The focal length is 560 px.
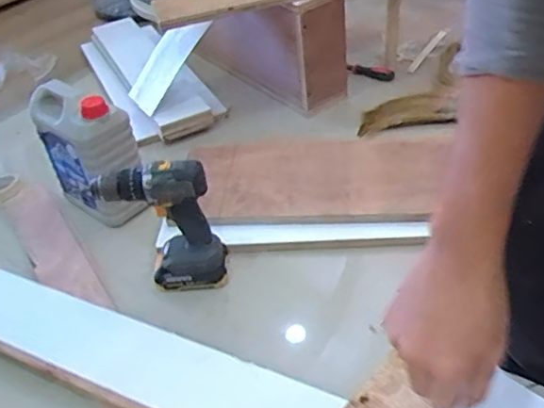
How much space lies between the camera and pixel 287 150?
1110mm

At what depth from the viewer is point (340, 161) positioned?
1.069 meters

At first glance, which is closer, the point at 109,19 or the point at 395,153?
the point at 395,153

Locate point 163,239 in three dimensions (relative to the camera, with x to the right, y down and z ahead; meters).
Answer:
(-0.185, 0.061, 0.955)

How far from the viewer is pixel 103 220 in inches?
41.02

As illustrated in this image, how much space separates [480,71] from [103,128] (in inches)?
27.86

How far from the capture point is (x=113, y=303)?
893 mm

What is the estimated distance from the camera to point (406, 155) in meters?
1.080

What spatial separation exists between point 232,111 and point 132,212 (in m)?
0.379

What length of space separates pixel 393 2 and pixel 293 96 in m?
0.311

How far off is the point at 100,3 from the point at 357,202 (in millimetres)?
1416

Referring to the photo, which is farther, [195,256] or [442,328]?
[195,256]

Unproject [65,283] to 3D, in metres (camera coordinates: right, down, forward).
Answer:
(-0.342, 0.131, 0.929)

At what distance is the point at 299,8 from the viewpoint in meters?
1.108

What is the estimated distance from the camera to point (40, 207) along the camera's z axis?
1.103m

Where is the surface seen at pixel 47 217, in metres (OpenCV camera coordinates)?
(-0.433, 0.025, 1.083)

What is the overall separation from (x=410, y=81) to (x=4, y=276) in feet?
3.229

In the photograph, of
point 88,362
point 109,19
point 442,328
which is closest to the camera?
point 442,328

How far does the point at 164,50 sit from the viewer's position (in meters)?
1.238

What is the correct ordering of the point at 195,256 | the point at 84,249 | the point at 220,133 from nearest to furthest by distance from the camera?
the point at 195,256, the point at 84,249, the point at 220,133

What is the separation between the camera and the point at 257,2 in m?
1.108

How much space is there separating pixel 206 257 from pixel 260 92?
0.614 metres
